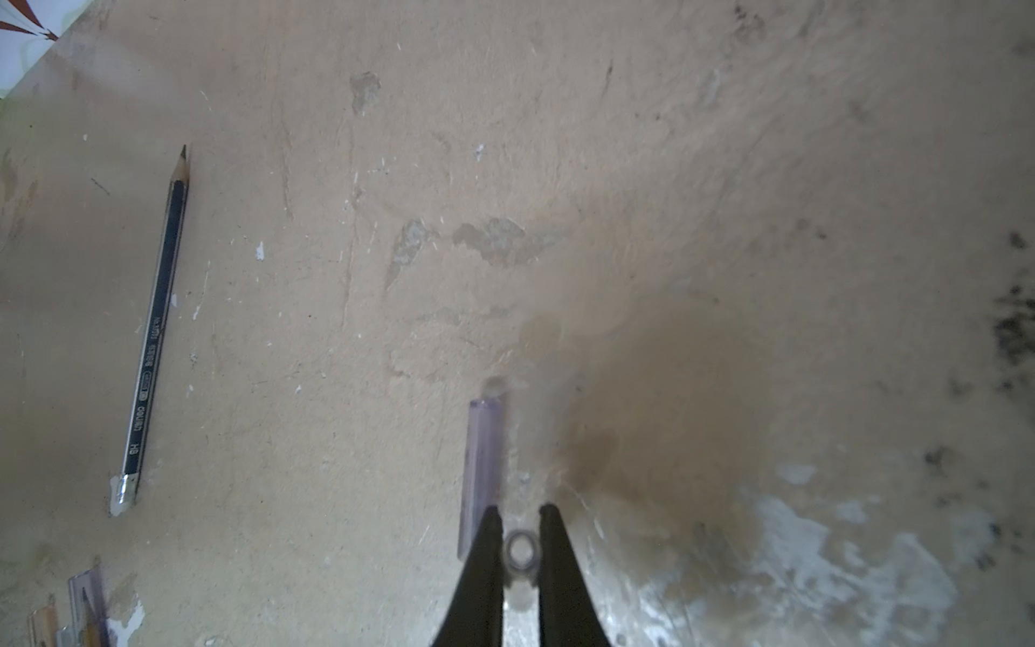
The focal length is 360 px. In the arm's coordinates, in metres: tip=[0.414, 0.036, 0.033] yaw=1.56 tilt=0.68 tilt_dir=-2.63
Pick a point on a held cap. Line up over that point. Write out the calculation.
Held cap: pixel (522, 549)
Where the gripper would land: (542, 502)
Gap right in the picture ≈ -0.007 m
Gap up in the picture ≈ -0.014 m
Picture right, in the arm's axes = (cos(yaw), sin(yaw)) = (cos(1.56), sin(1.56)) = (0.011, 1.000)
Picture up, in the arm's axes = (-sin(yaw), cos(yaw)) = (-1.000, 0.011)
Move = gap right · picture right + gap up · picture up = -0.007 · (0.011, 1.000) + (-0.014) · (-1.000, 0.011) = (0.014, -0.007) m
Goal = tip + move = (0.414, 0.036) + (0.014, -0.007) = (0.428, 0.029) m
Length of the move = √(0.014² + (-0.007)²) = 0.016 m
Already lined up (within 0.02 m)? 0.016 < 0.02, so yes
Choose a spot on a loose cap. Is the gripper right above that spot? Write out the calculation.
Loose cap: pixel (481, 470)
Where the gripper would land: (542, 502)
Gap right in the picture ≈ -0.021 m
Gap up in the picture ≈ 0.008 m
Picture right, in the arm's axes = (cos(yaw), sin(yaw)) = (cos(1.56), sin(1.56)) = (0.011, 1.000)
Picture up, in the arm's axes = (-sin(yaw), cos(yaw)) = (-1.000, 0.011)
Move = gap right · picture right + gap up · picture up = -0.021 · (0.011, 1.000) + 0.008 · (-1.000, 0.011) = (-0.008, -0.021) m
Goal = tip + move = (0.414, 0.036) + (-0.008, -0.021) = (0.406, 0.015) m
Length of the move = √((-0.008)² + (-0.021)²) = 0.022 m
Lined up (within 0.02 m)? 0.022 ≥ 0.02, so no
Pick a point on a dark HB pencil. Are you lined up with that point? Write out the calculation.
Dark HB pencil: pixel (154, 346)
Where the gripper would land: (542, 502)
Gap right in the picture ≈ -0.222 m
Gap up in the picture ≈ 0.049 m
Picture right, in the arm's axes = (cos(yaw), sin(yaw)) = (cos(1.56), sin(1.56)) = (0.011, 1.000)
Picture up, in the arm's axes = (-sin(yaw), cos(yaw)) = (-1.000, 0.011)
Move = gap right · picture right + gap up · picture up = -0.222 · (0.011, 1.000) + 0.049 · (-1.000, 0.011) = (-0.051, -0.221) m
Goal = tip + move = (0.414, 0.036) + (-0.051, -0.221) = (0.363, -0.185) m
Length of the move = √((-0.051)² + (-0.221)²) = 0.227 m
Lined up (within 0.02 m)? 0.227 ≥ 0.02, so no
